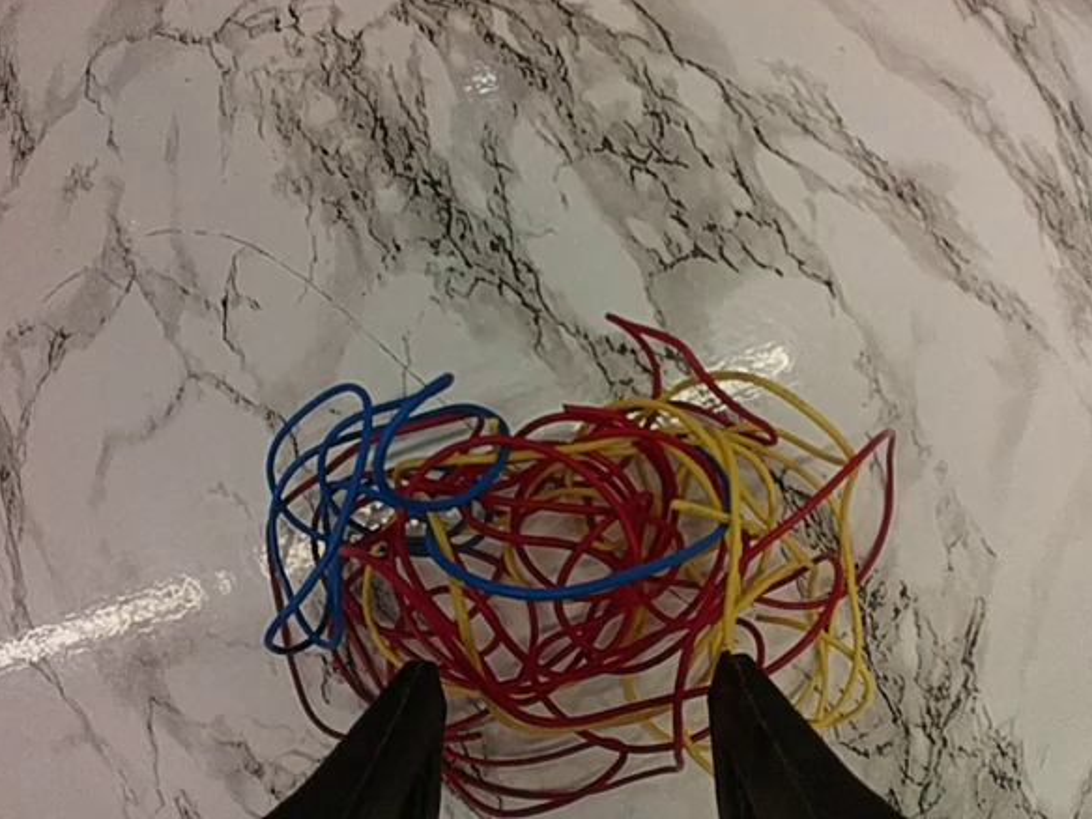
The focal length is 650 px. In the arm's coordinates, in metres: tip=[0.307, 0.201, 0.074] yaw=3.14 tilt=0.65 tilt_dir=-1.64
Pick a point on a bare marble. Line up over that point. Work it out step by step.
Bare marble: at (874, 156)
Going straight down, the gripper lands at: (568, 626)
Error right in the image ≈ 0.100 m
Error up in the image ≈ 0.133 m
Image right, in the arm's axes = (cos(yaw), sin(yaw)) = (cos(3.14), sin(3.14)) = (-1.000, 0.002)
Image up, in the arm's axes = (-sin(yaw), cos(yaw)) = (-0.002, -1.000)
Move = error right × image right + error up × image up = 0.100 × (-1.000, 0.002) + 0.133 × (-0.002, -1.000) = (-0.100, -0.133) m
Target = tip + move = (0.307, 0.201) + (-0.100, -0.133) = (0.207, 0.068) m
Distance to move = √((-0.100)² + (-0.133)²) = 0.166 m
Lined up to begin with (within 0.02 m)? 0.166 ≥ 0.02, so no
